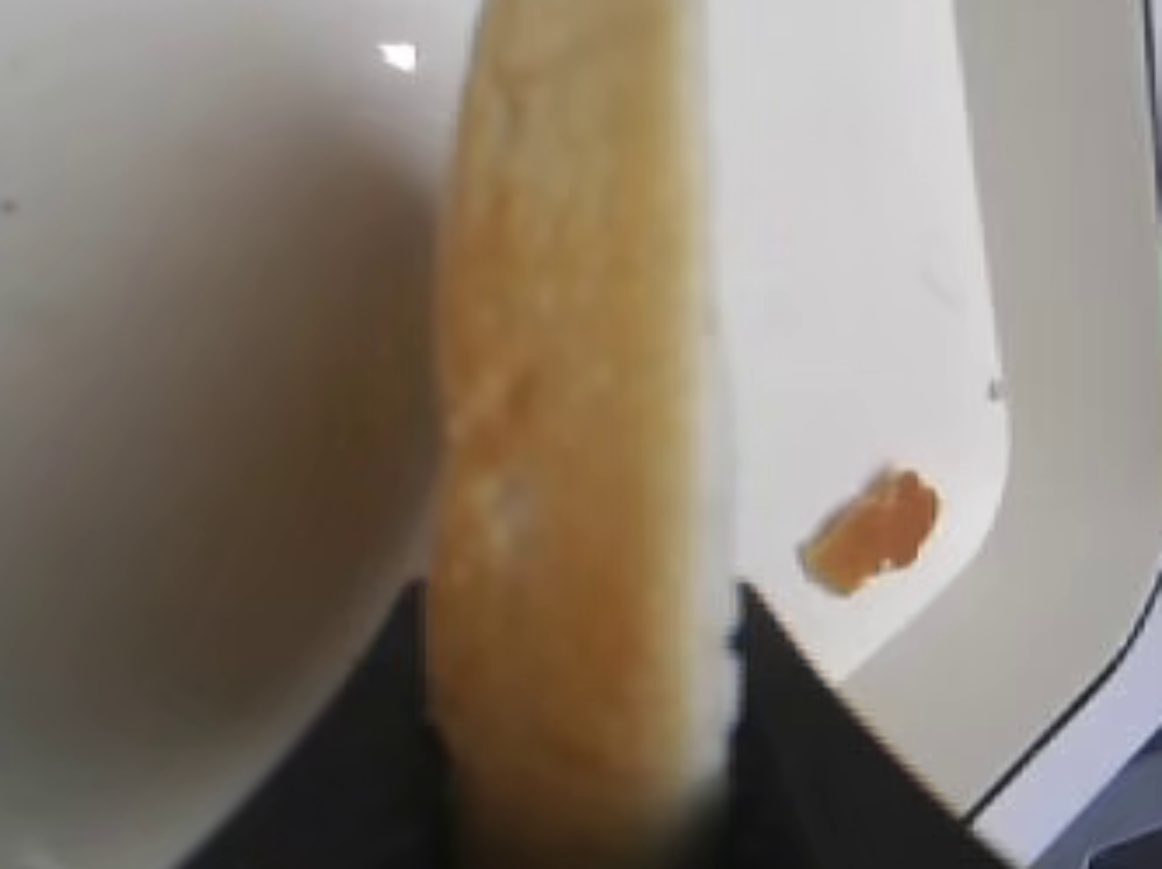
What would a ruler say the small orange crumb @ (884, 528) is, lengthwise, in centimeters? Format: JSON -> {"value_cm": 2.2}
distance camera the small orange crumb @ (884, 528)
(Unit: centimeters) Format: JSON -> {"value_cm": 24.4}
